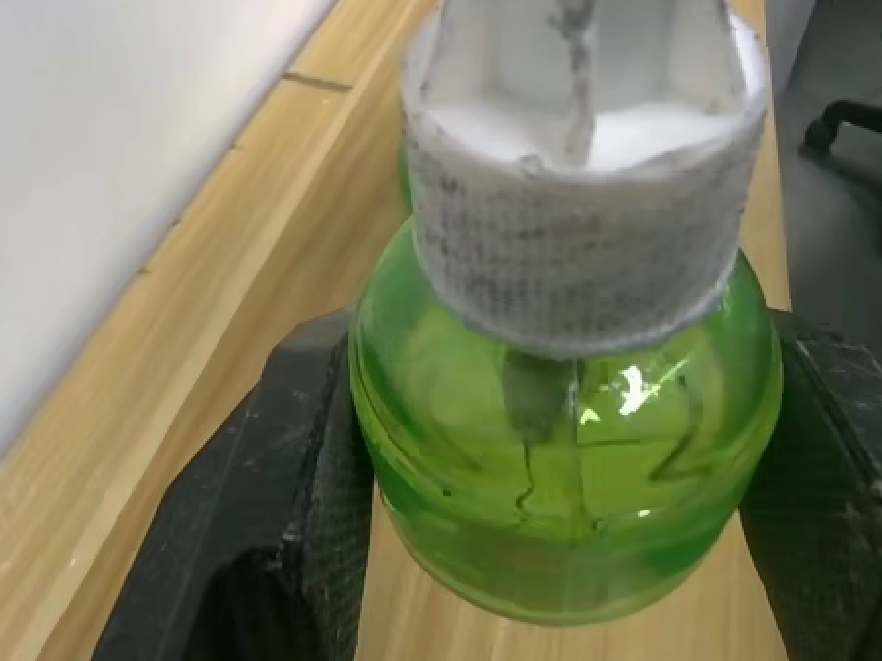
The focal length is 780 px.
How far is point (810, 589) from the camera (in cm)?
6.8
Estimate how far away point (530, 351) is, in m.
0.060
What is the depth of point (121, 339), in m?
0.329
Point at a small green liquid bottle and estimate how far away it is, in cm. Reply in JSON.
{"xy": [558, 488], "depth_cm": 6.4}
